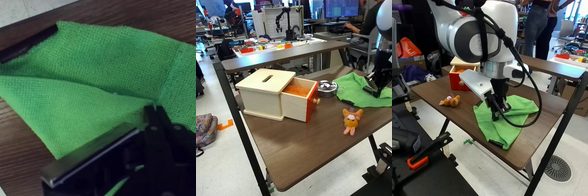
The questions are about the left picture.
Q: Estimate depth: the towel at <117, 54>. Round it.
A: 0.16 metres.
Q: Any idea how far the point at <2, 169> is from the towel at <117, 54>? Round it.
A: 0.16 metres.
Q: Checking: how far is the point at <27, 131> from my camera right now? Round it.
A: 0.20 metres.
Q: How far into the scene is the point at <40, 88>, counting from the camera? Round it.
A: 0.16 metres.
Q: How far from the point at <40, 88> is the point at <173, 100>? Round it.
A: 0.11 metres.
